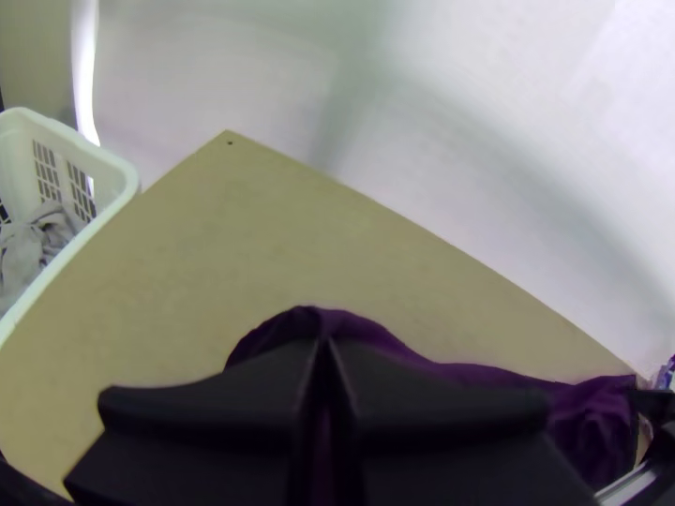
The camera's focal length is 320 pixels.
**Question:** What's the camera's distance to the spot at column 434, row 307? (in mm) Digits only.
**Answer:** 335

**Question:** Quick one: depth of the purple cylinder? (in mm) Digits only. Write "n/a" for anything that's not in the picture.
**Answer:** n/a

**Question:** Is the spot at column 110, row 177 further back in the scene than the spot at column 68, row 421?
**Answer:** Yes.

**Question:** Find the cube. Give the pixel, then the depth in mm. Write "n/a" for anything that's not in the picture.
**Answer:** n/a

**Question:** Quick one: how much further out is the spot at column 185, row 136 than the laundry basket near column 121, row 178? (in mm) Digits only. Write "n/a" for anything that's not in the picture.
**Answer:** 201

